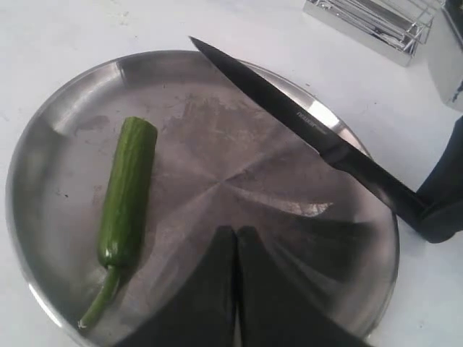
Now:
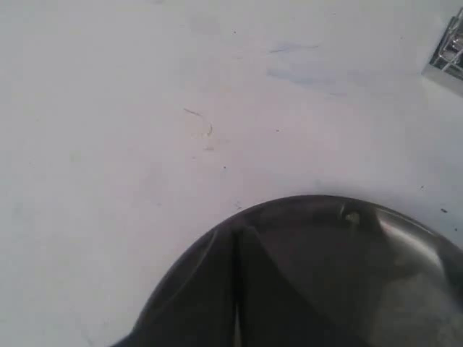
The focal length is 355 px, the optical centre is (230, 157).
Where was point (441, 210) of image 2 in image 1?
[308, 84]
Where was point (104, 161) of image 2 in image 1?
[32, 16]
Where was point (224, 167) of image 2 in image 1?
[139, 36]
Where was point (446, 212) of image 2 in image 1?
[309, 86]
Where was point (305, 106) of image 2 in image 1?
[211, 13]
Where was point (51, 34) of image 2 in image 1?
out of view
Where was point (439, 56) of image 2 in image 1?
out of view
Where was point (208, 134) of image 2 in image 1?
[127, 16]
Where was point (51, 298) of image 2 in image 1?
out of view
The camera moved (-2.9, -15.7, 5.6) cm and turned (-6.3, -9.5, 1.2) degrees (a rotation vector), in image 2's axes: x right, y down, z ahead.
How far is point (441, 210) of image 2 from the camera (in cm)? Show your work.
Same point in image 1: (308, 84)
Lens distortion: small
Without the rotation = (308, 84) rotated by (6.3, 9.5, -1.2) degrees = (374, 35)
Disparity in y = 35 - 210 = -175 px
Pixels from centre = 35 - 157 = -122 px
Depth = (focal length * move down - pixels from centre * move ahead) / disparity = (355 * (-15.7) - (-122) * 5.6) / (-175) = (-5573.5 - (-683.2)) / (-175) = -4890.3 / (-175) = 27.9 cm
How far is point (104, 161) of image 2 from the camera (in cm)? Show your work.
Same point in image 1: (32, 16)
Lens distortion: small
Without the rotation = (32, 16) rotated by (6.3, 9.5, -1.2) degrees = (93, -15)
Disparity in y = -15 - 161 = -176 px
Pixels from centre = -15 - 157 = -172 px
Depth = (focal length * move down - pixels from centre * move ahead) / disparity = (355 * (-15.7) - (-172) * 5.6) / (-176) = (-5573.5 - (-963.2)) / (-176) = -4610.3 / (-176) = 26.2 cm
